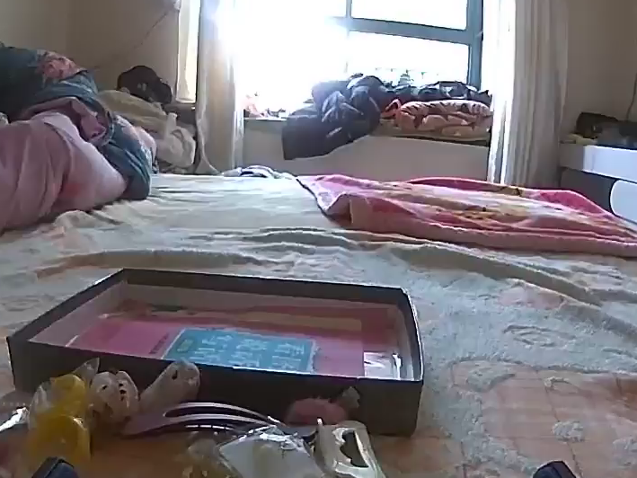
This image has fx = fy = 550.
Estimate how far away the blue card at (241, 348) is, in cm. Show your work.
Physical size ≈ 12.3 cm
Opposite edges: (173, 342), (313, 355)
Size in pixels = √((313 − 173)² + (355 − 342)²) = 141 px
Distance = focal length × physical size / size in pixels = 550 × 12.3 / 141 = 48.0 cm
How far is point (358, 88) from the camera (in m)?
2.973
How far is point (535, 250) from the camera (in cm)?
95.4
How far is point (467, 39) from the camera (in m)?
3.299
